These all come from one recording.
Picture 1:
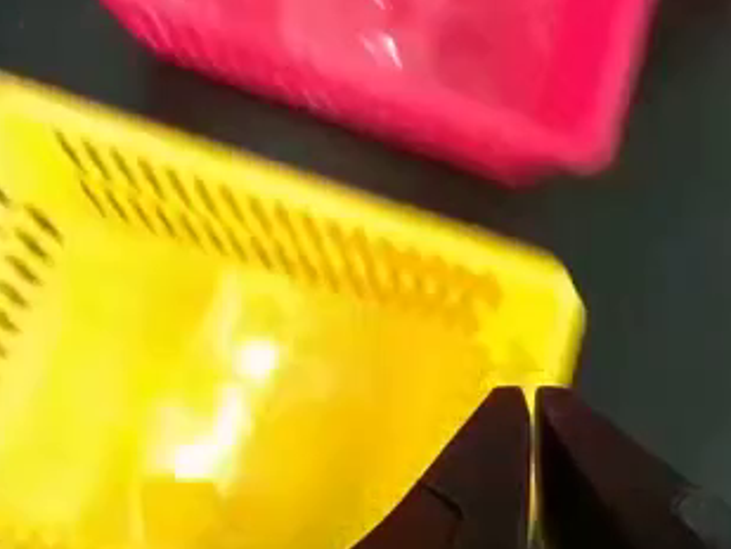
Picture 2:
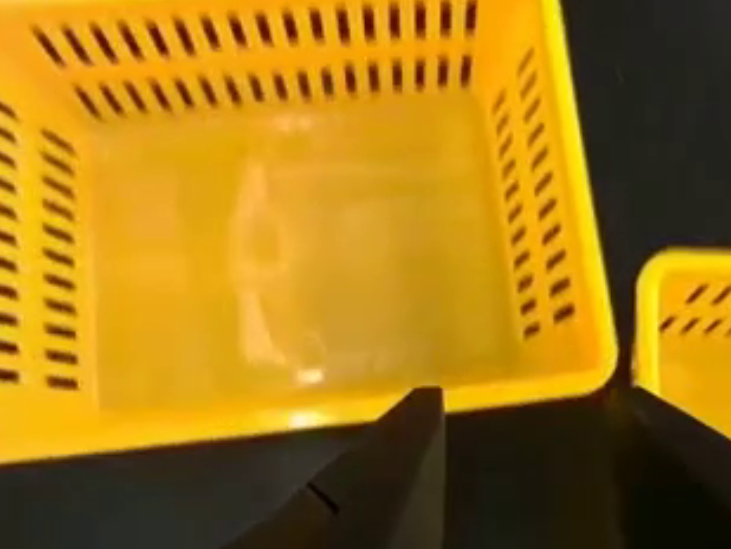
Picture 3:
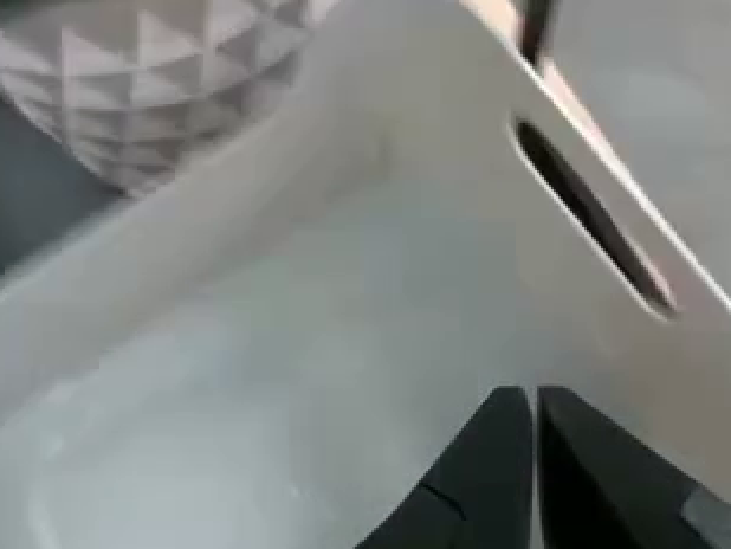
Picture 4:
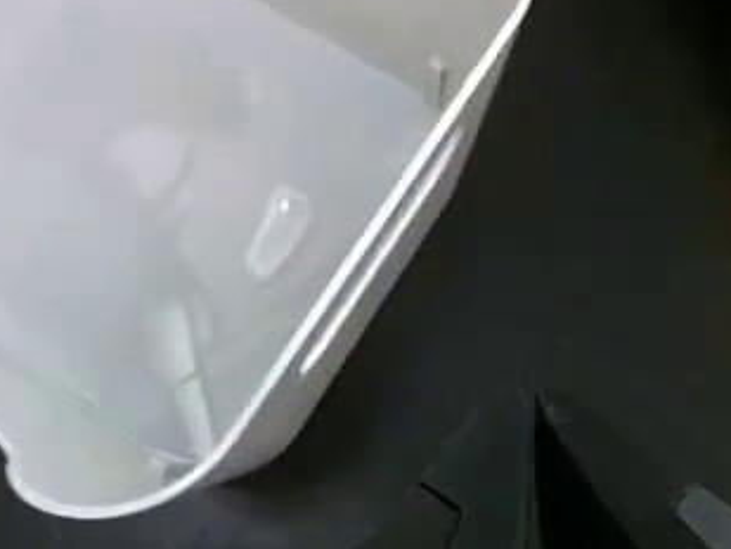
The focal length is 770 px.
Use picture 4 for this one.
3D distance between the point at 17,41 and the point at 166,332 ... 100 millimeters.
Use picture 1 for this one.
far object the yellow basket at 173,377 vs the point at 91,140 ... The yellow basket at 173,377.
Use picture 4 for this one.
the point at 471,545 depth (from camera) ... 63 millimeters.
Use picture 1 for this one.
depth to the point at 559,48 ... 250 millimeters.
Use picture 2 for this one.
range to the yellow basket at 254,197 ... 244 millimeters.
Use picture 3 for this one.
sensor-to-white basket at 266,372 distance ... 286 millimeters.
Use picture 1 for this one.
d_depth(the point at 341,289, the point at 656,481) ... 166 millimeters.
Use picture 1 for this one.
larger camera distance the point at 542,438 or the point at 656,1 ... The point at 656,1.
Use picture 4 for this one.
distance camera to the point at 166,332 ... 211 millimeters.
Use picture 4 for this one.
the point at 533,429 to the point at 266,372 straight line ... 124 millimeters.
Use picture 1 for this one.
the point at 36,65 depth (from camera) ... 251 millimeters.
